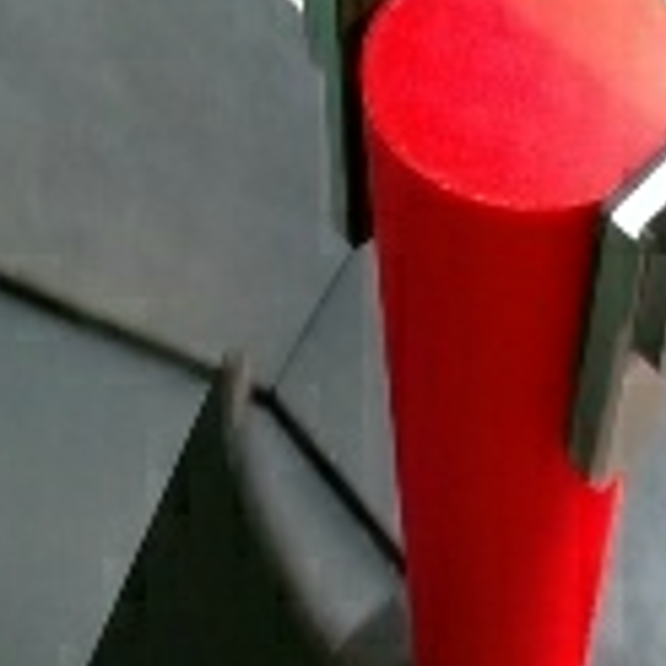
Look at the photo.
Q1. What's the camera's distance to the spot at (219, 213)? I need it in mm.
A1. About 491 mm.

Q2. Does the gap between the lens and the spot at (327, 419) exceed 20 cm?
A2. Yep.

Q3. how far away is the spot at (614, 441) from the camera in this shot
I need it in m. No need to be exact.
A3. It's 0.13 m away.

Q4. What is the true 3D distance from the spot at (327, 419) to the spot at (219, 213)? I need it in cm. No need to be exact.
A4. approx 10 cm

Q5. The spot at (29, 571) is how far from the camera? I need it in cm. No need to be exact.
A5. Approximately 24 cm.

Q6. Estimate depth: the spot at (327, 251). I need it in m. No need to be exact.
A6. The spot at (327, 251) sits about 0.56 m away.

